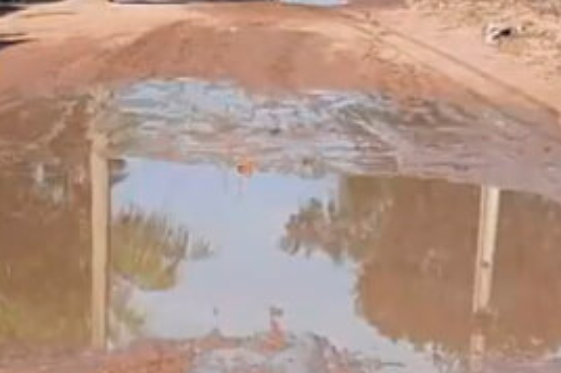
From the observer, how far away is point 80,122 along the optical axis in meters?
14.3

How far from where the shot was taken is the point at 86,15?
25.8 meters

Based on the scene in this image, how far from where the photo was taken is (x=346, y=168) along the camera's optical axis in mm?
12243

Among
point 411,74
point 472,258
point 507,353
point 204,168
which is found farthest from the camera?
point 411,74

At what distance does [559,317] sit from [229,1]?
23095 millimetres

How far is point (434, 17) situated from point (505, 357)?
1899cm

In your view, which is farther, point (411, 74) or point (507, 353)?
point (411, 74)

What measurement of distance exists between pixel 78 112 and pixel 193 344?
7878mm

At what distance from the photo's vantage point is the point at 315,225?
10337 millimetres

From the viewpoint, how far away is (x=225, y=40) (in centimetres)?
2188

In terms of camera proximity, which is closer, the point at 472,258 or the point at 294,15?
the point at 472,258

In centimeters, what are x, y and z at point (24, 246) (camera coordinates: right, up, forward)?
(-157, -36, 956)

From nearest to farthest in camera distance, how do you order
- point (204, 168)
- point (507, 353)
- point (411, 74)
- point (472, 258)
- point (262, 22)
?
point (507, 353), point (472, 258), point (204, 168), point (411, 74), point (262, 22)

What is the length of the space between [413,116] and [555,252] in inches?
217

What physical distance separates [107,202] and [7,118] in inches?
157

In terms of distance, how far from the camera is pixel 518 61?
19.5 m

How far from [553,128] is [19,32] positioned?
10436 millimetres

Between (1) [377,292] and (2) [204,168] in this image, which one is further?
(2) [204,168]

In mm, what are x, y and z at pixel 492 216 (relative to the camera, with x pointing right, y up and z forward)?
(1415, -204, 10668)

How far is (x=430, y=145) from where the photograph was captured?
13.4 metres

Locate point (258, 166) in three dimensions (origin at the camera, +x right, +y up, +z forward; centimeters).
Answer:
(-17, 16, 1236)

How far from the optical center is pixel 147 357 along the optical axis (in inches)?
284

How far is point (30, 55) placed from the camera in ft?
64.1
